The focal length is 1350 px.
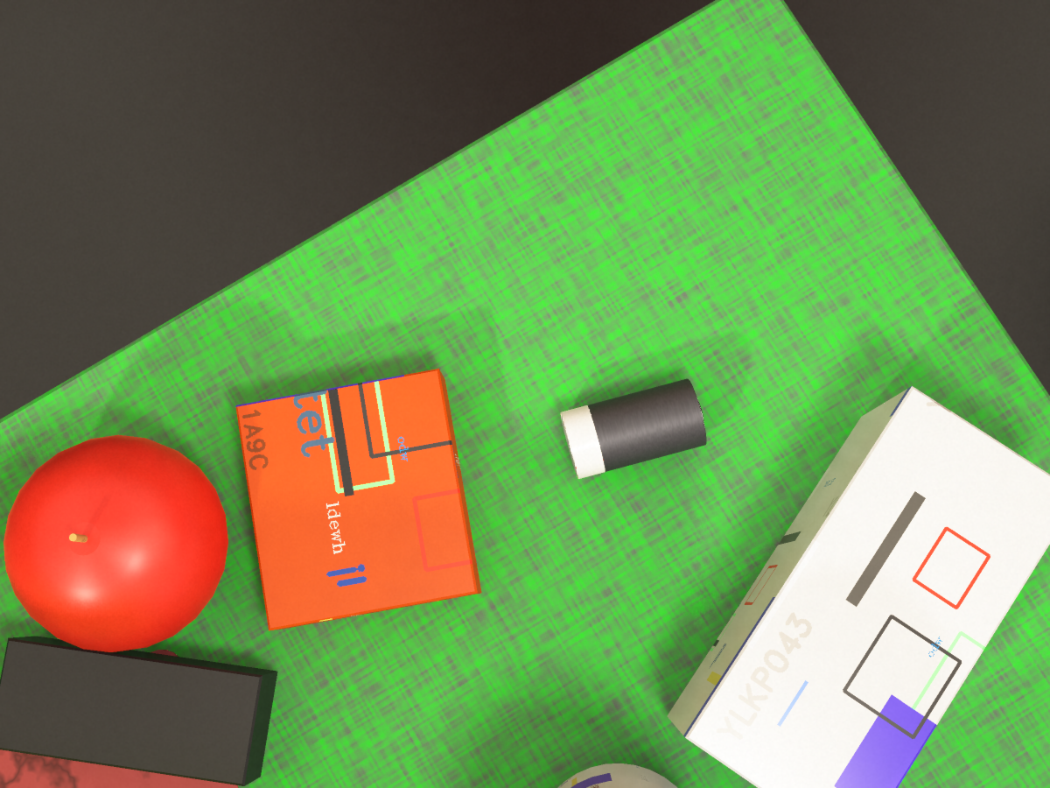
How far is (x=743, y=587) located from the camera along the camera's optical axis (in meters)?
0.510

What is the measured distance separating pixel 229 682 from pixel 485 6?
42.67 inches

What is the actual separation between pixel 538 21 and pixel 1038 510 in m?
1.096

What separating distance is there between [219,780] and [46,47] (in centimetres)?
116.2

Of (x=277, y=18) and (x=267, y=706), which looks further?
(x=277, y=18)

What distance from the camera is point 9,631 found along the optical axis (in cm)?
51.6

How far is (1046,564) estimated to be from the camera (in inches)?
19.99

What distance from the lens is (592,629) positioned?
0.509m

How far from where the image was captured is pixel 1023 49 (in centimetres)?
140.9

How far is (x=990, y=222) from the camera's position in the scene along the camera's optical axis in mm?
1383

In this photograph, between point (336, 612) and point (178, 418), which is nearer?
point (336, 612)

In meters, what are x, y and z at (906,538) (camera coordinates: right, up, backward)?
(0.123, -0.047, -0.433)

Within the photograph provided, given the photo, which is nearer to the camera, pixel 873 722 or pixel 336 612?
pixel 873 722

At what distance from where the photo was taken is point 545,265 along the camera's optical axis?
531mm

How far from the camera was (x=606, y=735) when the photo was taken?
1.651ft

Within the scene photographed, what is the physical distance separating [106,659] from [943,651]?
0.290 metres

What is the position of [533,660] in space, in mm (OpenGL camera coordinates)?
(3, -100, -508)
